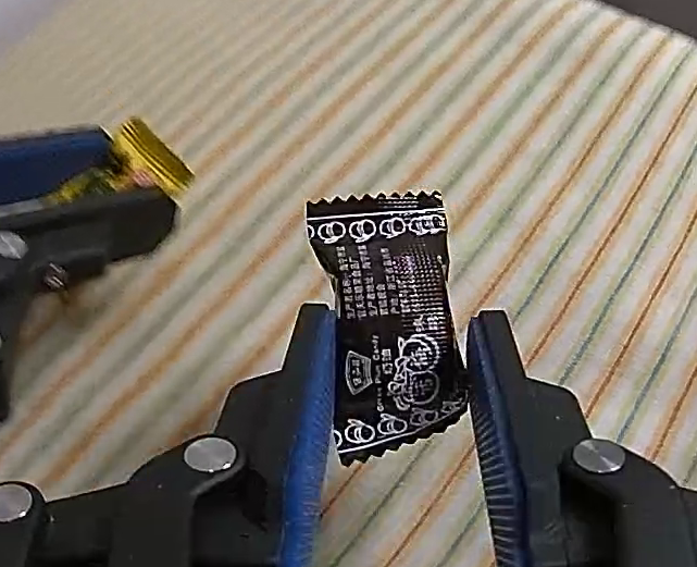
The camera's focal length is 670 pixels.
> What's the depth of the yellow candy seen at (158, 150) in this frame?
About 0.165 metres.
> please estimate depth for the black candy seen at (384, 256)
About 0.128 metres.
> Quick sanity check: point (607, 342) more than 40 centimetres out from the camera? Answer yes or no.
No.
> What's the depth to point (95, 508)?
About 0.079 metres.
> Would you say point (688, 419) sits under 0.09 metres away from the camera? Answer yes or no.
No.
